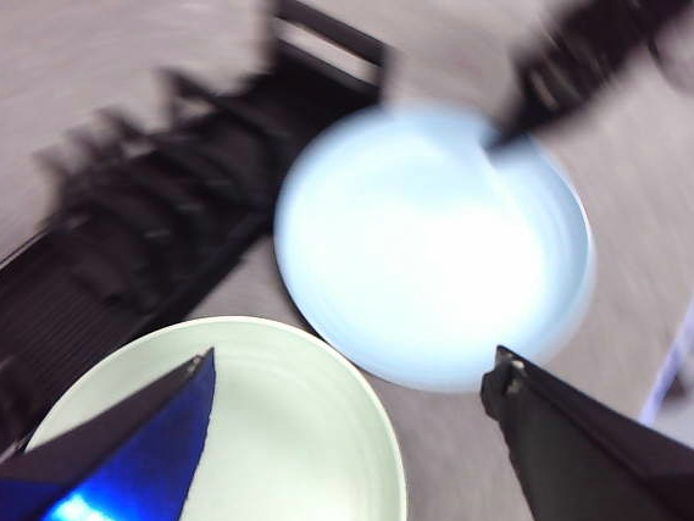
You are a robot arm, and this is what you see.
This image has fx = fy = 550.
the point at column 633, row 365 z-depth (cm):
34.9
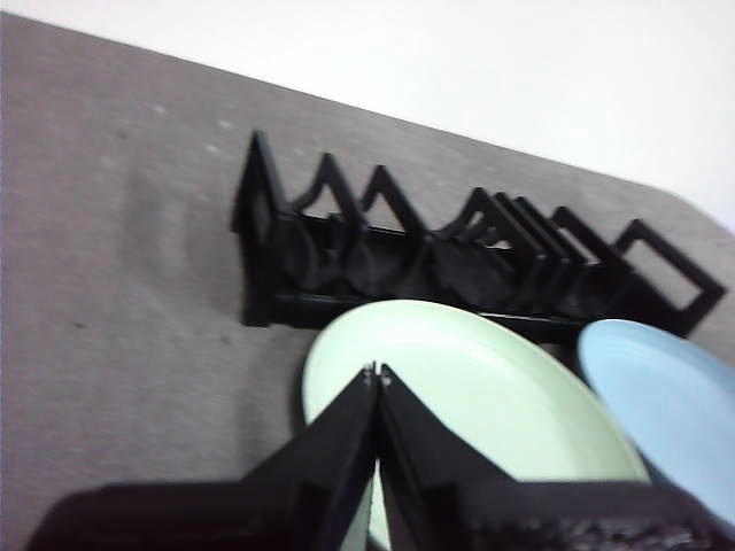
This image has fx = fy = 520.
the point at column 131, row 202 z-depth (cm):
37.5
